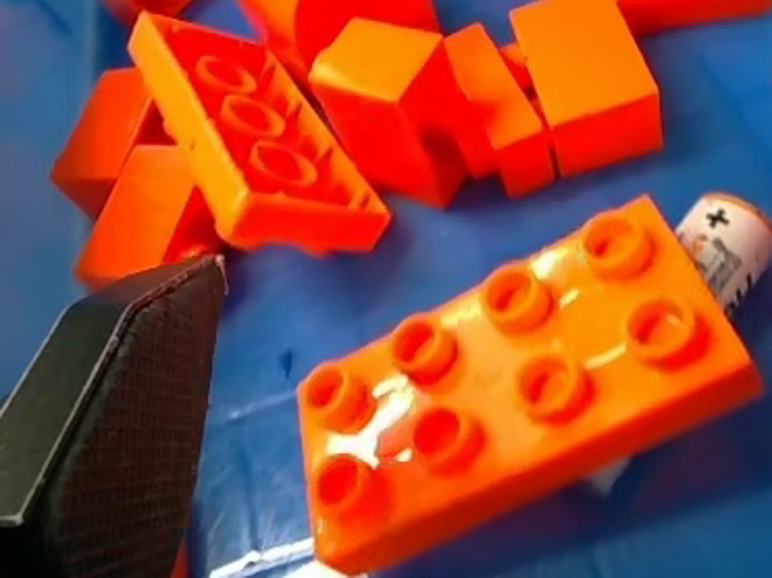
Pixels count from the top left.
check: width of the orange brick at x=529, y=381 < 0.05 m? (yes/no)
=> yes
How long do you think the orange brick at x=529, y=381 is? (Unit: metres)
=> 0.060 m
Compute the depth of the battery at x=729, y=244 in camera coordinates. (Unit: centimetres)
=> 11.9 cm
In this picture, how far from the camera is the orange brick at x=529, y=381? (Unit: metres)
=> 0.112 m
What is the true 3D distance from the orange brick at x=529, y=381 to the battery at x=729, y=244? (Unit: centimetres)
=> 3.6 cm
